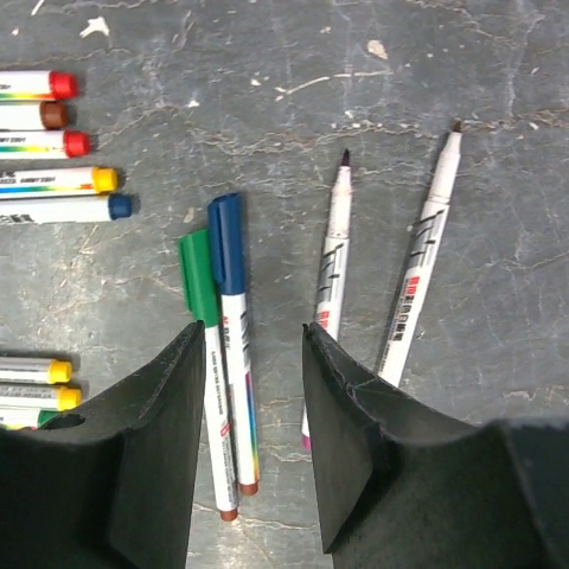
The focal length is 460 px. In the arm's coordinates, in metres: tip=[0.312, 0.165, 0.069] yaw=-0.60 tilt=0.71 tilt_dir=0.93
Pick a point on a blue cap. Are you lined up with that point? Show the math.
Blue cap: pixel (225, 243)
Spot straight below the gripper: (249, 300)
Error right in the picture ≈ -0.009 m
Error up in the picture ≈ 0.026 m
Picture right, in the arm's axes = (cos(yaw), sin(yaw)) = (cos(-0.60), sin(-0.60)) = (0.825, -0.565)
Picture up, in the arm's axes = (-sin(yaw), cos(yaw)) = (0.565, 0.825)
Move = error right × picture right + error up × picture up = -0.009 × (0.825, -0.565) + 0.026 × (0.565, 0.825) = (0.007, 0.027) m
Target = tip + move = (0.312, 0.165) + (0.007, 0.027) = (0.319, 0.192) m
Distance to move = √(0.007² + 0.027²) = 0.028 m
Lined up (within 0.02 m)? 0.028 ≥ 0.02, so no
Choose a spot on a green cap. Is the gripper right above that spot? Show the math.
Green cap: pixel (197, 276)
Spot straight below the gripper: (249, 300)
Error right in the picture ≈ -0.022 m
Error up in the picture ≈ 0.012 m
Picture right, in the arm's axes = (cos(yaw), sin(yaw)) = (cos(-0.60), sin(-0.60)) = (0.825, -0.565)
Picture up, in the arm's axes = (-sin(yaw), cos(yaw)) = (0.565, 0.825)
Move = error right × picture right + error up × picture up = -0.022 × (0.825, -0.565) + 0.012 × (0.565, 0.825) = (-0.011, 0.022) m
Target = tip + move = (0.312, 0.165) + (-0.011, 0.022) = (0.301, 0.187) m
Distance to move = √((-0.011)² + 0.022²) = 0.025 m
Lined up (within 0.02 m)? 0.025 ≥ 0.02, so no
